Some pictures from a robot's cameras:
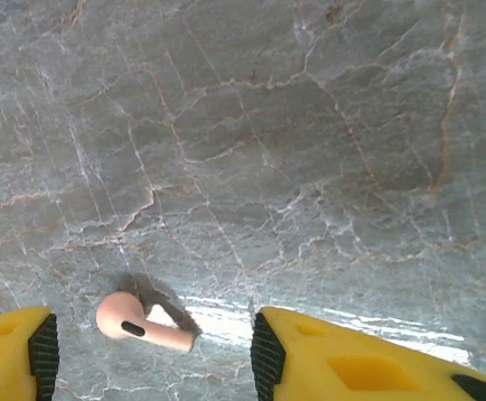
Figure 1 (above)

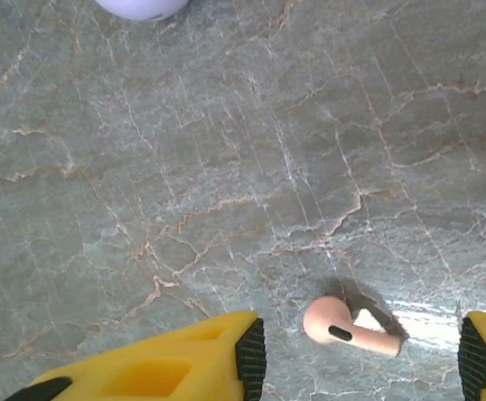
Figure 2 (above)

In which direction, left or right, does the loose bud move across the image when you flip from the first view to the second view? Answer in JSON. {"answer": "right"}
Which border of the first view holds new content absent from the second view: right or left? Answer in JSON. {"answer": "right"}
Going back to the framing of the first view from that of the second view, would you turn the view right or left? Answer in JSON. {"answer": "right"}
